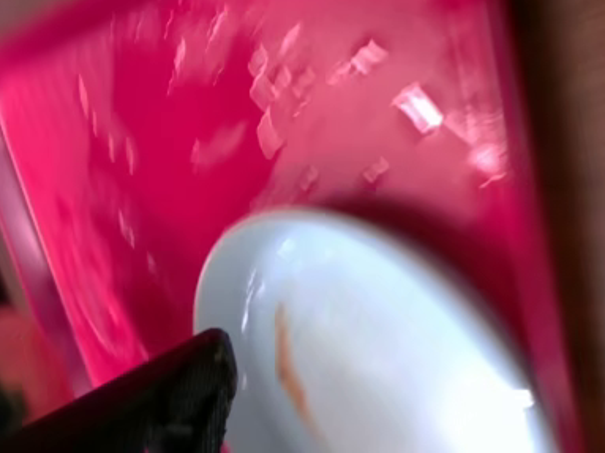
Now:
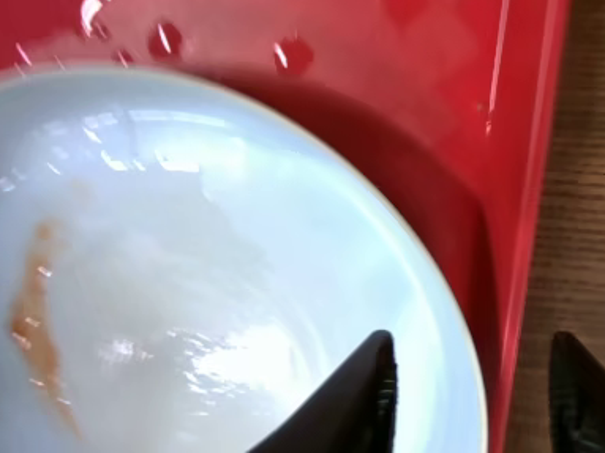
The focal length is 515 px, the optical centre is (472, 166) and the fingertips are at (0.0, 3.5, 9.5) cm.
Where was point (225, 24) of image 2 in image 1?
[333, 165]
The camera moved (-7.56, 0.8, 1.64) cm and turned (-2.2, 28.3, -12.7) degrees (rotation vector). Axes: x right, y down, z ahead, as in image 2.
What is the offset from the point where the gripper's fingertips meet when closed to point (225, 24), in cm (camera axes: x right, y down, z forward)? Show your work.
Match in image 1: (333, 165)
Lens distortion: small
Corrected for the turn = (333, 165) rotated by (2.2, -28.3, 12.7) degrees = (-5, 66)
Shift in x = -5 − 225 = -230 px
Pixels from centre = -5 − 472 = -477 px
Depth = (focal length × move right − pixels from centre × move ahead) / shift = (515 × (-7.56) − (-477) × 1.64) / (-230) = (-3893.4 − (-782.28)) / (-230) = -3111.12 / (-230) = 13.5 cm
Right of the camera = (x − centre x) × depth / focal length = (225 − 472) × 13.5 / 515 = -6.5 cm
Down from the camera = (y − centre y) × depth / focal length = (24 − 166) × 13.5 / 515 = -3.7 cm
From the fingertips = (right, down, depth) − fingertips = (-6.5, -3.7, 13.5) − (0.0, 3.5, 9.5) = (-6.5, -7.2, 4.0) cm
Between the fingers? no
